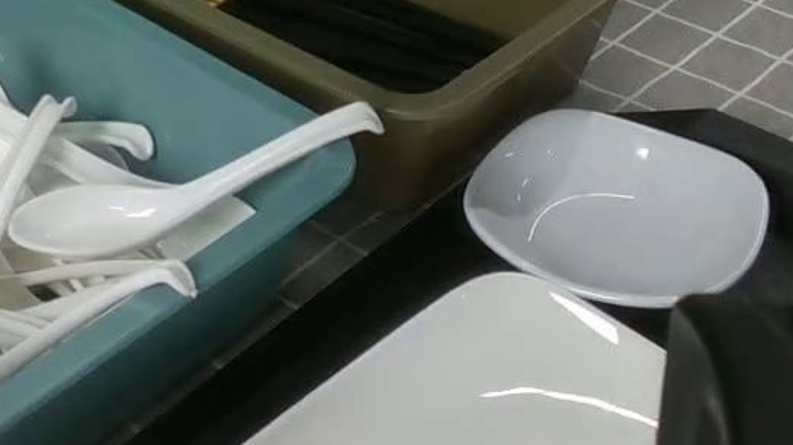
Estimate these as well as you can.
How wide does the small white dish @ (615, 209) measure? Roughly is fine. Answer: approximately 13 centimeters
